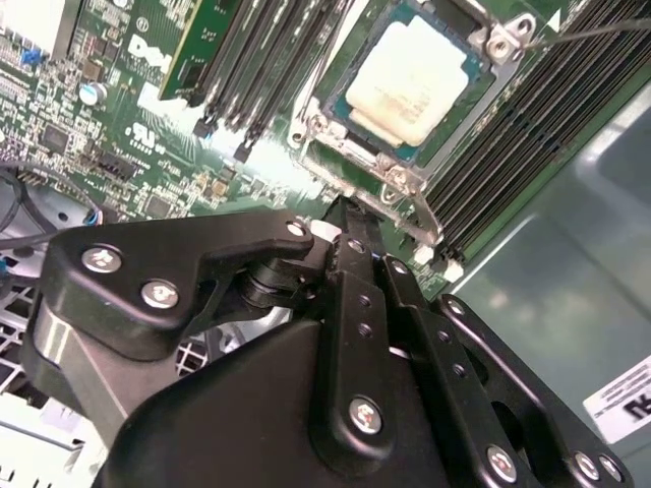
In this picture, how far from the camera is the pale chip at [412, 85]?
Approximately 17.5 centimetres

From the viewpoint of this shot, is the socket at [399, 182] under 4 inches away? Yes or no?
No

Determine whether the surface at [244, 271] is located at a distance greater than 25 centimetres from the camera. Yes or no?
No

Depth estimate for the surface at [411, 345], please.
Approximately 9.4 centimetres

